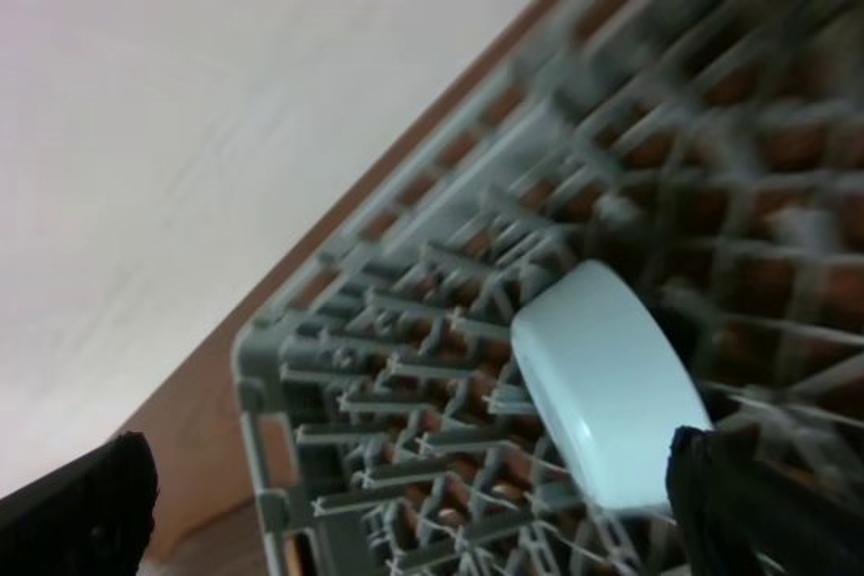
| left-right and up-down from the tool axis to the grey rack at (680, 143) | Right: 6.3 inches / up: 0.9 inches. |
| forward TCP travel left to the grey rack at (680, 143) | 9.2 inches. |
